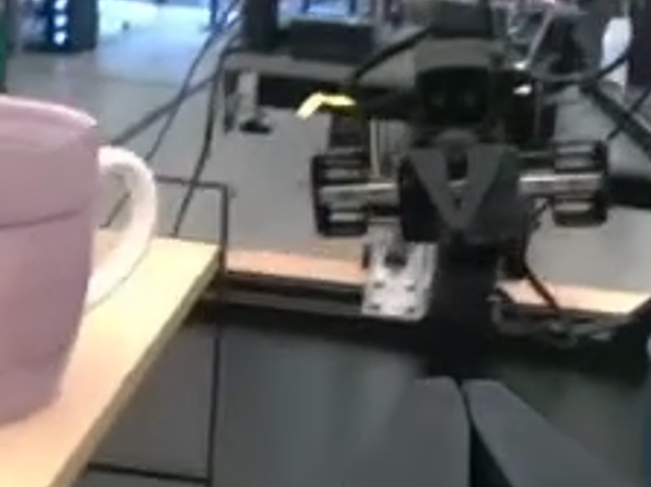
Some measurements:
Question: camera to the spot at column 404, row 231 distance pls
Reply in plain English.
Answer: By my estimate, the spot at column 404, row 231 is 591 mm from the camera.

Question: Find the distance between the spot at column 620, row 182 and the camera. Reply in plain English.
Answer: The distance from the camera to the spot at column 620, row 182 is 1242 mm.

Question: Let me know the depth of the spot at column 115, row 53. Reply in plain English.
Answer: The spot at column 115, row 53 sits 5182 mm from the camera.

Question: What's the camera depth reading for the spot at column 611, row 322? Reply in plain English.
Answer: From where the picture was taken, the spot at column 611, row 322 is about 797 mm away.

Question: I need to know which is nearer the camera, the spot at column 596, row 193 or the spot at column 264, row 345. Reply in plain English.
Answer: From the camera's viewpoint, the closer of the spot at column 596, row 193 and the spot at column 264, row 345 is the spot at column 596, row 193.

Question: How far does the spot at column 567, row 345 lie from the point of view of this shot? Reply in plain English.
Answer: The spot at column 567, row 345 is at a depth of 784 mm.

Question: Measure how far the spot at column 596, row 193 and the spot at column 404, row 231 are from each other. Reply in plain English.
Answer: The spot at column 596, row 193 and the spot at column 404, row 231 sit about 122 mm from each other.

